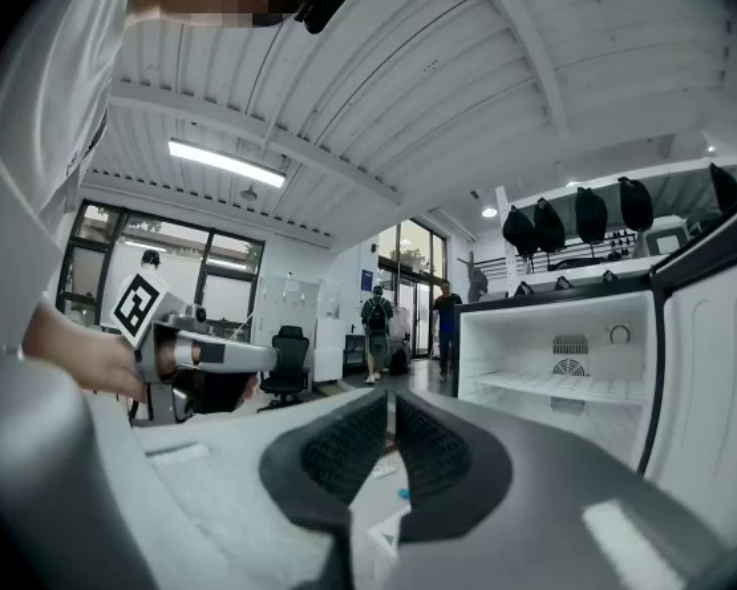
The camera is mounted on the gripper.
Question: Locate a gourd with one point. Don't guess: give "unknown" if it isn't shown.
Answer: unknown

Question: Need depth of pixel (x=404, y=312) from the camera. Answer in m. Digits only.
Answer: 5.05

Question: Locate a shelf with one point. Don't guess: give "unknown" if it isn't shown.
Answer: (x=563, y=388)

